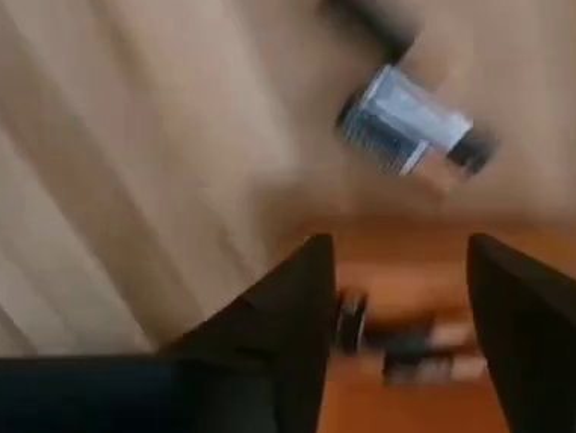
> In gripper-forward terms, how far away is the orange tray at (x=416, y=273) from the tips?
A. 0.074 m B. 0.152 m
A. 0.074 m
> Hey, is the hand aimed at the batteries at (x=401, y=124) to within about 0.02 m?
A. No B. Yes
B. Yes
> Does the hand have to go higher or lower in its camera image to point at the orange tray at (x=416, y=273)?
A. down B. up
A. down
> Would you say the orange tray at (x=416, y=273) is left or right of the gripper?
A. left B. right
B. right
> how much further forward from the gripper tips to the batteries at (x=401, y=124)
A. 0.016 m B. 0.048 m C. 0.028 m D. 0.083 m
D. 0.083 m
